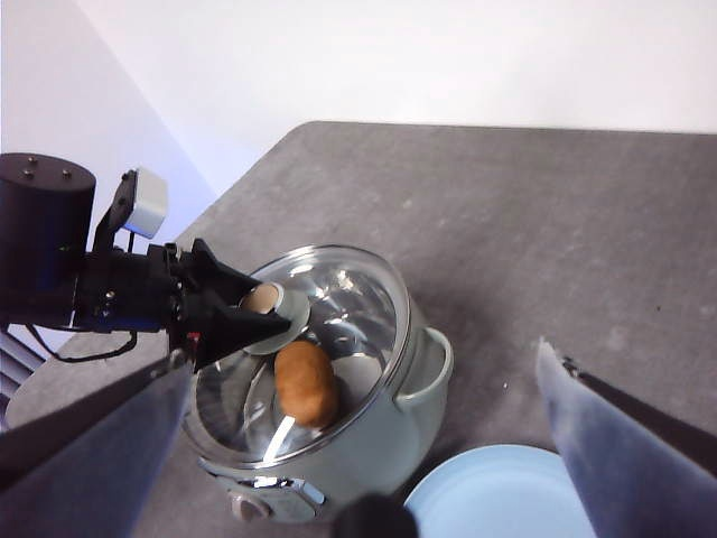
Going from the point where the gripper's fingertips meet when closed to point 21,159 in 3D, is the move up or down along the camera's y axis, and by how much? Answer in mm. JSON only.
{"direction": "up", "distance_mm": 92}

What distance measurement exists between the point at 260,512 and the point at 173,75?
3.968 ft

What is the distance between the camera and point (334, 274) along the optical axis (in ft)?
1.714

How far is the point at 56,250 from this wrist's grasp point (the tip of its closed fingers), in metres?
0.270

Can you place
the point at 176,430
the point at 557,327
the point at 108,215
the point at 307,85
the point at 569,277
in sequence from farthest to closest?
the point at 307,85 → the point at 569,277 → the point at 557,327 → the point at 108,215 → the point at 176,430

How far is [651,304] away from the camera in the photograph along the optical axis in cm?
50.8

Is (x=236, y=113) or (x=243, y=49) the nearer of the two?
(x=243, y=49)

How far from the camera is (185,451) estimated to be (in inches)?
23.63

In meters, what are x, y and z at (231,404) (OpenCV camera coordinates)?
(-0.141, 0.142, 0.525)

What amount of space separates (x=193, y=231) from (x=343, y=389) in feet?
1.789

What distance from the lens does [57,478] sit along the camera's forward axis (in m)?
0.080

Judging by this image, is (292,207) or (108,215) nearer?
(108,215)

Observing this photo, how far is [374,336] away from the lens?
54.3 cm

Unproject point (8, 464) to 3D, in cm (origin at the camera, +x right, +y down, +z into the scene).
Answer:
(-5.2, 2.9, 7.3)

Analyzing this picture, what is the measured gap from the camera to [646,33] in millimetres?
598

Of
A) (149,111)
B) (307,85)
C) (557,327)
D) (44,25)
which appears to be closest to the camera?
(557,327)

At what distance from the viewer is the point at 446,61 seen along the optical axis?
0.799 metres

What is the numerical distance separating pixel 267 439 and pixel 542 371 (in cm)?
43.4

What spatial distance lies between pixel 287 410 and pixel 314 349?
64mm

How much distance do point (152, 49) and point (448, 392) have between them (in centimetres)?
119.9

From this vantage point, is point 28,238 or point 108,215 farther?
point 108,215

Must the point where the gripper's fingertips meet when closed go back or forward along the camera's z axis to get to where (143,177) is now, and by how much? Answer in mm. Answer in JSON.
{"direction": "forward", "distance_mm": 223}

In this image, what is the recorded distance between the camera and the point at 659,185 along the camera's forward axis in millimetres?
609

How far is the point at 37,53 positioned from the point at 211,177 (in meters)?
0.559

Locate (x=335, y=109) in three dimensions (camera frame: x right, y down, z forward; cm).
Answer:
(-6.6, -32.7, 104.5)

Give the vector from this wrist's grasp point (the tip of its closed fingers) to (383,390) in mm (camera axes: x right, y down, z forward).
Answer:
(13, 71, 263)

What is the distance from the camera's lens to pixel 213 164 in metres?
1.574
